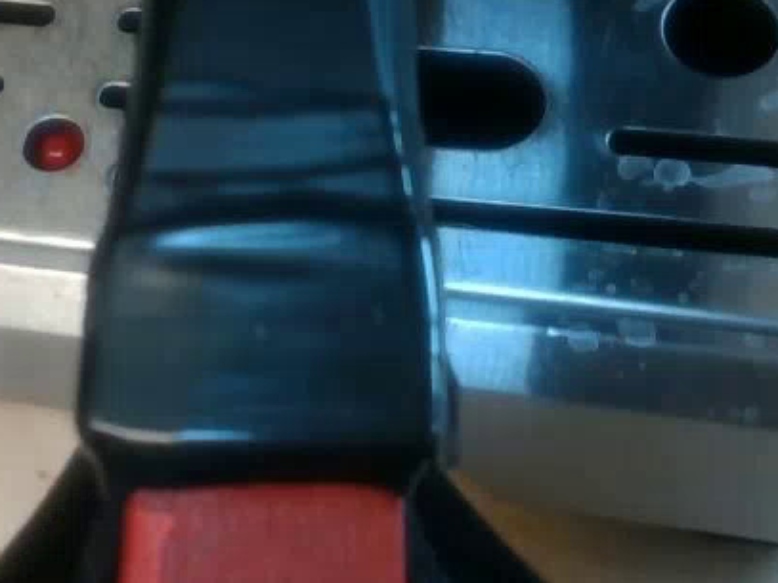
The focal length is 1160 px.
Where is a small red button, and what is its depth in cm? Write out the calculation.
Pixel: (54, 148)
Opposite edges: (25, 145), (83, 145)
Apparent size = 83 - 25 = 58 px
Physical size ≈ 1.1 cm
Distance from the camera = focal length · physical size / apparent size = 1160 · 1.1 / 58 = 22.0 cm
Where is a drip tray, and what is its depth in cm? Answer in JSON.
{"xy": [620, 237], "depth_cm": 19.2}
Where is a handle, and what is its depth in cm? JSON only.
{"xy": [266, 142], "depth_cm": 10.7}
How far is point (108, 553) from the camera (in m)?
0.088
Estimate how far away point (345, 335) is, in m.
0.099
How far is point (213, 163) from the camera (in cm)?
10.5
